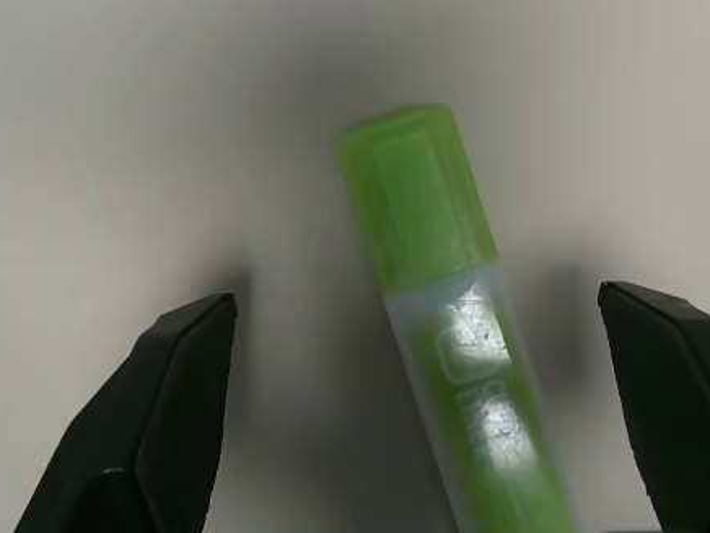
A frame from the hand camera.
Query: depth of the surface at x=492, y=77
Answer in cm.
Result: 14 cm
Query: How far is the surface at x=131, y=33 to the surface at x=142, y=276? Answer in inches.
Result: 2 in
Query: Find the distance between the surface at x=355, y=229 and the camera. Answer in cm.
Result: 14 cm
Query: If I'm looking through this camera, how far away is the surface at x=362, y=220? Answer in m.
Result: 0.13 m
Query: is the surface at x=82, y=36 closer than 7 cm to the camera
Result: No
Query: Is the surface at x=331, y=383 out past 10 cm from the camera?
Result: Yes
